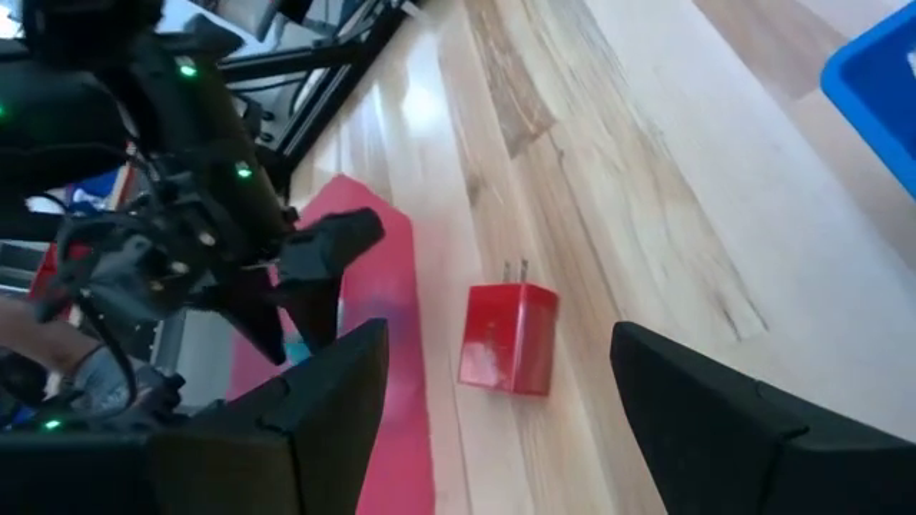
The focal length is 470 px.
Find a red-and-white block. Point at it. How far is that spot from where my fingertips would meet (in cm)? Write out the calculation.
Where the fingertips would meet: pixel (504, 339), depth: about 10.9 cm
Red-and-white block: pixel (508, 339), depth: about 23.9 cm
Ahead = object depth - fingertip depth = 23.9 - 10.9 = 13.0 cm
Right of the fingertips: about 1.5 cm
Down from the fingertips: about 2.2 cm
Total distance = sqrt(ahead^2 + right^2 + down^2) = sqrt(13.0^2 + 1.5^2 + 2.2^2) = 13.3 cm
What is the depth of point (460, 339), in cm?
31.0
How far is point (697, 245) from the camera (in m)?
0.21
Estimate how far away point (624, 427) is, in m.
0.21
